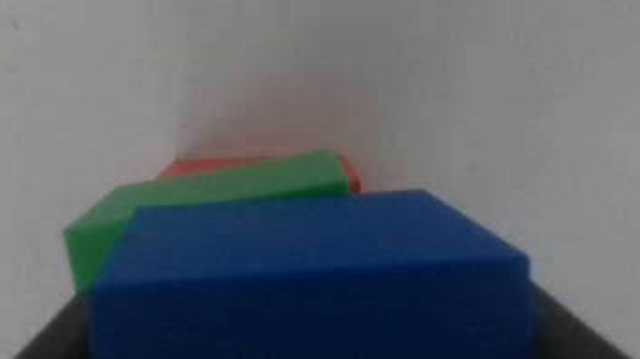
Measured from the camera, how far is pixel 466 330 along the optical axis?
0.098 metres

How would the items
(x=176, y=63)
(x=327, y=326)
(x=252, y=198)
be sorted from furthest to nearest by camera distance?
1. (x=176, y=63)
2. (x=252, y=198)
3. (x=327, y=326)

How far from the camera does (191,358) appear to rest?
0.308 ft

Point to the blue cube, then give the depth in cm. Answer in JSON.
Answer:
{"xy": [308, 341], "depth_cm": 9.5}

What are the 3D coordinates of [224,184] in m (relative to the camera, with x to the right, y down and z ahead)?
(-0.019, 0.001, 0.166)

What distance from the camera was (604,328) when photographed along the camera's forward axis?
0.237 meters

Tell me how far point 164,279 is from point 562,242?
0.163 metres

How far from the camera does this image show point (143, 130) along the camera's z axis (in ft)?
0.740

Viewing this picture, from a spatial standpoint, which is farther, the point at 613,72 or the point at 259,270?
the point at 613,72

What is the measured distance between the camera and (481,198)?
9.08 inches

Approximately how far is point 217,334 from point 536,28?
0.524 feet

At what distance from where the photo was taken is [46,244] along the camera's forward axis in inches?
9.01

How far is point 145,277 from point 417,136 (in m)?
0.143

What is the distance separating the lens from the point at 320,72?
22.5 cm

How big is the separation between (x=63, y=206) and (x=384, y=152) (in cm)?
9.0

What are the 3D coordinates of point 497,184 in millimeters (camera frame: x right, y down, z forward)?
(49, 1, 230)

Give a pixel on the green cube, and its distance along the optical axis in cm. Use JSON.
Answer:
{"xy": [208, 198], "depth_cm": 15.1}

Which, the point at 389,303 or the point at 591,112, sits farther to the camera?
the point at 591,112

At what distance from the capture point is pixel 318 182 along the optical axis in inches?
6.22
